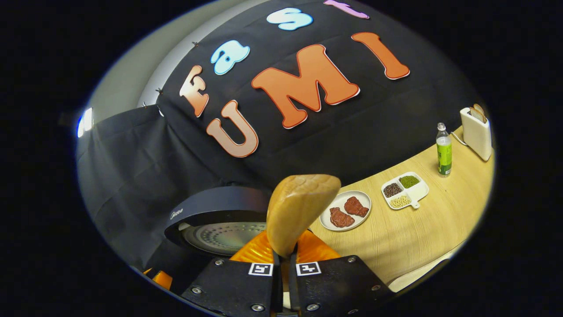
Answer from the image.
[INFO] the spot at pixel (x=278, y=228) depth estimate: 3.0 in
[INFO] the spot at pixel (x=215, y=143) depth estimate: 28.4 in
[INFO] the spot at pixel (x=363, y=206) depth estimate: 17.1 in
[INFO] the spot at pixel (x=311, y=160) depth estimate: 25.0 in
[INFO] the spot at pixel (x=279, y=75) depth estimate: 18.8 in
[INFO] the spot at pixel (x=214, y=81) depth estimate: 20.9 in
